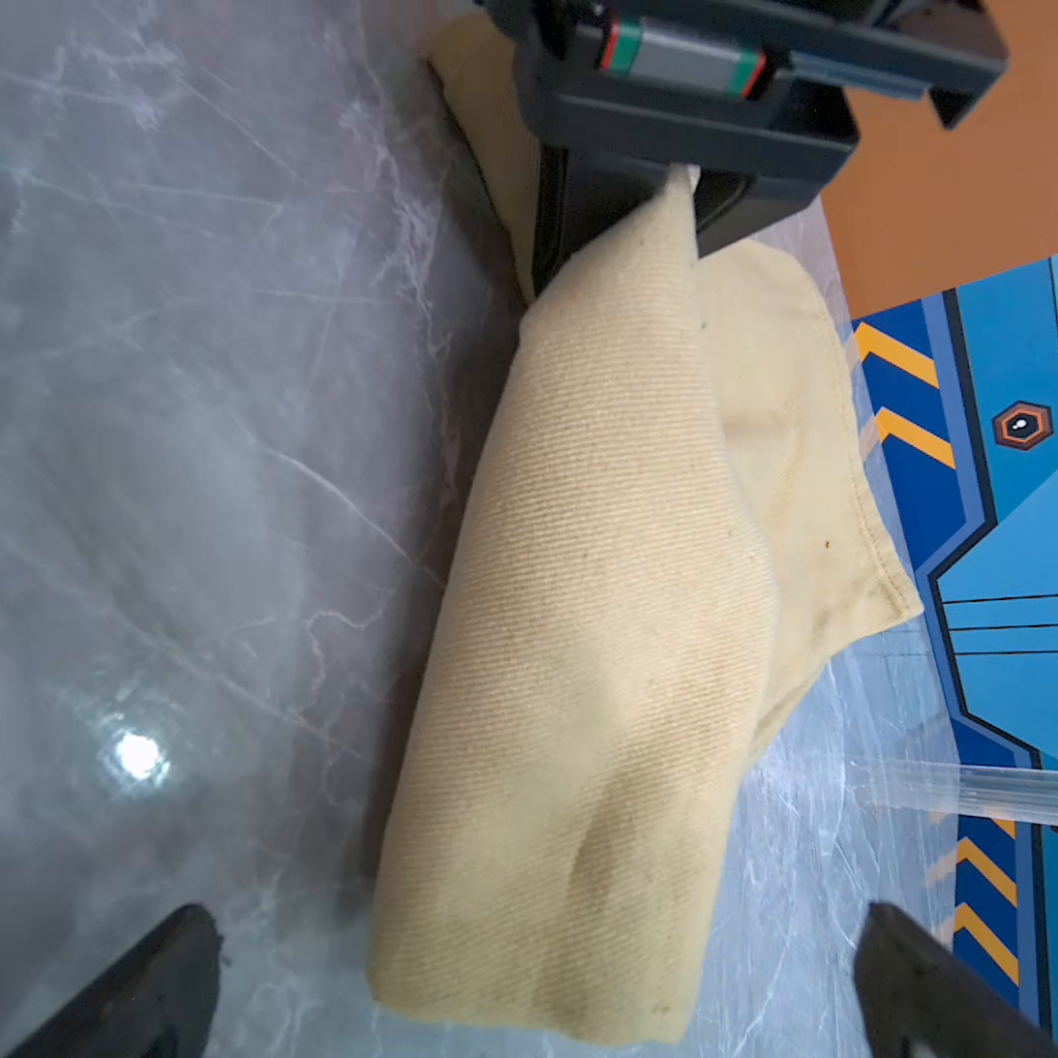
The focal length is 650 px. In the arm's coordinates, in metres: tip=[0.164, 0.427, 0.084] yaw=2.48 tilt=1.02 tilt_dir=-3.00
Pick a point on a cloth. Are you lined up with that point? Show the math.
Cloth: at (676, 559)
Going straight down, the gripper lands at: (300, 860)
Offset right in the image: about 0.053 m
Offset up in the image: about 0.063 m
Image right, in the arm's axes = (cos(yaw), sin(yaw)) = (cos(2.48), sin(2.48)) = (-0.789, 0.614)
Image up, in the arm's axes = (-sin(yaw), cos(yaw)) = (-0.614, -0.789)
Move = offset right * image right + offset up * image up = 0.053 * (-0.789, 0.614) + 0.063 * (-0.614, -0.789) = (-0.080, -0.017) m
Goal = tip + move = (0.164, 0.427) + (-0.080, -0.017) = (0.084, 0.410) m
Length of the move = sqrt((-0.080)^2 + (-0.017)^2) = 0.082 m
Lined up (within 0.02 m)? 0.082 >= 0.02, so no
